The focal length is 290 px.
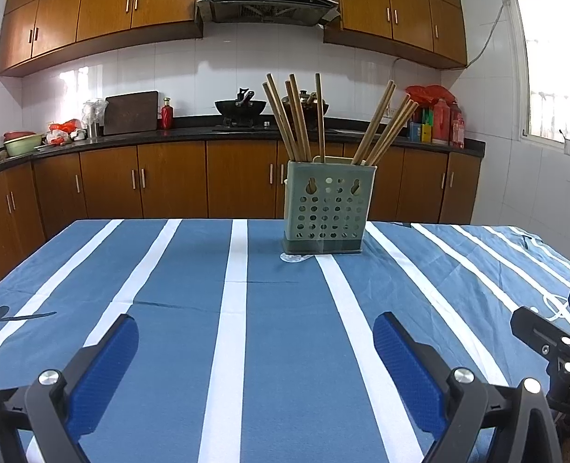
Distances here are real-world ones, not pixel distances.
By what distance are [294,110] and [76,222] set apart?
51.6 centimetres

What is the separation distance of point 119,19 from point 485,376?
2.11 m

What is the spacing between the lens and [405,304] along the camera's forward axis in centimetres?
32.8

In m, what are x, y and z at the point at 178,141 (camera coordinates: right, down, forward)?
(-0.545, -0.476, 1.369)

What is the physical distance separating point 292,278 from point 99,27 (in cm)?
193.0

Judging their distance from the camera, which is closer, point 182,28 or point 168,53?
point 182,28

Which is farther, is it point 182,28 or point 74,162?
point 182,28

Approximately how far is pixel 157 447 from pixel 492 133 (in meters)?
2.33

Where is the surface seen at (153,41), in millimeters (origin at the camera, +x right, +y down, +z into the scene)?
(-882, -1352, 1522)

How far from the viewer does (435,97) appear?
71.16 inches

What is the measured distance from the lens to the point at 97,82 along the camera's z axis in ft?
5.20

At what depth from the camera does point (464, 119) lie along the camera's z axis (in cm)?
185.0

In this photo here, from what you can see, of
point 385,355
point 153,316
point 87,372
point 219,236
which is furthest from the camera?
point 219,236

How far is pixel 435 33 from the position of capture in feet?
5.01

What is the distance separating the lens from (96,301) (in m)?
0.28

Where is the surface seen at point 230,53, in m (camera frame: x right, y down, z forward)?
(-0.358, -1.263, 1.719)

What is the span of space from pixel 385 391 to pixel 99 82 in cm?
236.2

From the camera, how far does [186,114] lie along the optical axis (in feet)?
5.97

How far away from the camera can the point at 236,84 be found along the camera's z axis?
181.0cm

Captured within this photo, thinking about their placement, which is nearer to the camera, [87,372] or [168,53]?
[87,372]

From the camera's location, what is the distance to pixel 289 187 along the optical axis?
408 mm

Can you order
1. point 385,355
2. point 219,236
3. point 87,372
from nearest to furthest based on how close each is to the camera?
point 87,372 → point 385,355 → point 219,236

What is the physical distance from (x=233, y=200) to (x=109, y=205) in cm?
73.2
